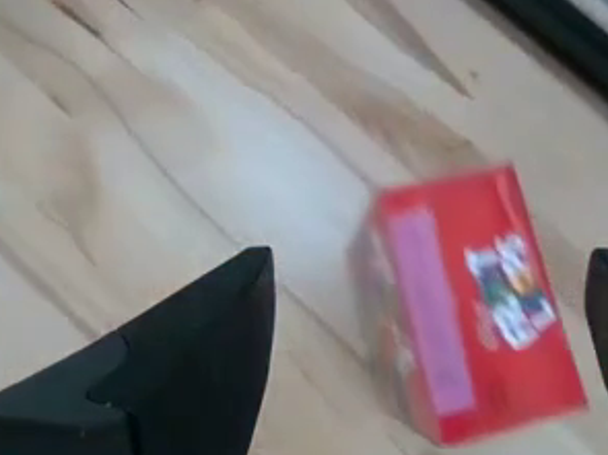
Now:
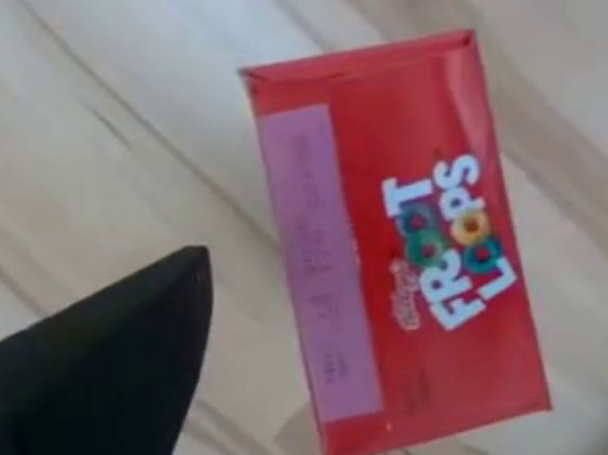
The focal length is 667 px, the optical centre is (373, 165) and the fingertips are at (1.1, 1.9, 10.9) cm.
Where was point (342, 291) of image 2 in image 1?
[444, 325]
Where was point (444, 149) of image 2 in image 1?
[501, 232]
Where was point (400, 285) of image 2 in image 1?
[482, 319]
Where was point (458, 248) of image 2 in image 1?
[516, 294]
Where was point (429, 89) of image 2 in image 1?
[489, 196]
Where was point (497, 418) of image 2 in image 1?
[551, 415]
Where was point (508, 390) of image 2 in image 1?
[556, 395]
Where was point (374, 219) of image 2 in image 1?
[461, 275]
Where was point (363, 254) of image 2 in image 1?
[456, 298]
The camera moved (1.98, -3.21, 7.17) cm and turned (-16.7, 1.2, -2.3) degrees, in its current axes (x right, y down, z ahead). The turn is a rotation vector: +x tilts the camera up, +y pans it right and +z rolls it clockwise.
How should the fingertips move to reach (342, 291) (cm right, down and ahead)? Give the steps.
Match in image 1: (444, 325)
Lens distortion: small
Corrected for the turn = (444, 325) rotated by (16.7, -1.2, 2.3) degrees = (426, 130)
Disparity in y = 130 - 291 = -161 px
Pixels from centre = 130 - 165 = -35 px
Depth = (focal length · move down - pixels from centre · move ahead) / disparity = (667 · (-3.21) - (-35) · 7.17) / (-161) = (-2141.07 - (-250.95)) / (-161) = -1890.12 / (-161) = 11.7 cm
Right of the camera = (x - centre x) · depth / focal length = (342 - 373) · 11.7 / 667 = -0.5 cm
Down from the camera = (y - centre y) · depth / focal length = (291 - 165) · 11.7 / 667 = 2.2 cm
From the fingertips = (right, down, depth) - fingertips = (-0.5, 2.2, 11.7) - (1.1, 1.9, 10.9) = (-1.6, 0.3, 0.8) cm
Between the fingers? maybe
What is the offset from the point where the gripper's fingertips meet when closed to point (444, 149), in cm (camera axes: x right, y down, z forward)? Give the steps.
Match in image 1: (501, 232)
Lens distortion: small
Corrected for the turn = (501, 232) rotated by (16.7, -1.2, 2.3) degrees = (489, 41)
Disparity in y = 41 - 149 = -108 px
Pixels from centre = 41 - 165 = -124 px
Depth = (focal length · move down - pixels from centre · move ahead) / disparity = (667 · (-3.21) - (-124) · 7.17) / (-108) = (-2141.07 - (-889.08)) / (-108) = -1251.99 / (-108) = 11.6 cm
Right of the camera = (x - centre x) · depth / focal length = (444 - 373) · 11.6 / 667 = 1.2 cm
Down from the camera = (y - centre y) · depth / focal length = (149 - 165) · 11.6 / 667 = -0.3 cm
From the fingertips = (right, down, depth) - fingertips = (1.2, -0.3, 11.6) - (1.1, 1.9, 10.9) = (0.1, -2.2, 0.7) cm
Between the fingers? maybe
